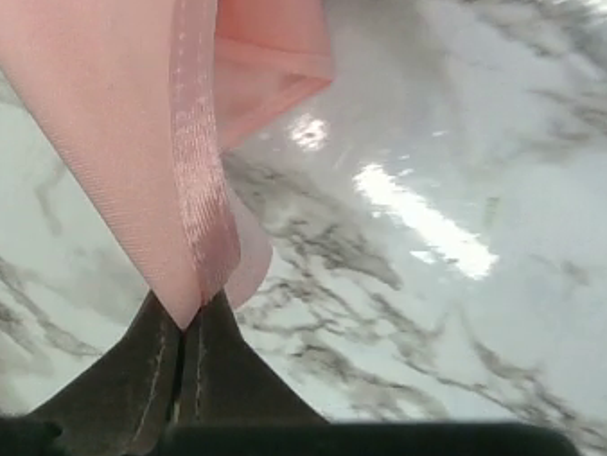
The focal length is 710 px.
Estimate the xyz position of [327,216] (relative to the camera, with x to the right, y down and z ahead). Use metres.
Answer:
(0.009, -0.005, 0.294)

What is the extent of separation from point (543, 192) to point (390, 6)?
91mm

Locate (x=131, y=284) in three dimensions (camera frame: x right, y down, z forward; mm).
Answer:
(-80, 26, 323)

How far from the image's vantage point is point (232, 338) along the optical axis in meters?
0.108

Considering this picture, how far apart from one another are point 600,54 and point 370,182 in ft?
0.302

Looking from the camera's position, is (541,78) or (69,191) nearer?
(541,78)

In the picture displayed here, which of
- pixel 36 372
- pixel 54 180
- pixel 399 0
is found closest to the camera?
pixel 399 0

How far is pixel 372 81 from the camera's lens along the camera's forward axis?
26.8 centimetres

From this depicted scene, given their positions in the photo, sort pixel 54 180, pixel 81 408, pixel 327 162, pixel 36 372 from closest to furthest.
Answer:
pixel 81 408 → pixel 327 162 → pixel 54 180 → pixel 36 372

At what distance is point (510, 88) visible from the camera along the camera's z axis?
26.3cm

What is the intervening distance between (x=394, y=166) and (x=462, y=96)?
0.121ft

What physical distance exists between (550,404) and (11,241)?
25.3 centimetres

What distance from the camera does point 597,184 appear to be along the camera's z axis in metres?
0.273

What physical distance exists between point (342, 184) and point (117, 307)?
125mm

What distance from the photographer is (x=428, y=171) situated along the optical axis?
280mm

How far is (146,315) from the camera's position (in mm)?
119

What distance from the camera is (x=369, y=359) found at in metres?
0.321

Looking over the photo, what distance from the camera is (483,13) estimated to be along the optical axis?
25.3 centimetres

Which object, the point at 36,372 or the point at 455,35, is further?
the point at 36,372

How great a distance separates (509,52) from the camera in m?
0.257

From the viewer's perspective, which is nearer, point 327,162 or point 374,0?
point 374,0

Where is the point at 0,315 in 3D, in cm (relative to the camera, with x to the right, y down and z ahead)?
(-15.3, 4.4, 34.3)

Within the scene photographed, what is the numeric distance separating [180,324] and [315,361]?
0.710 ft
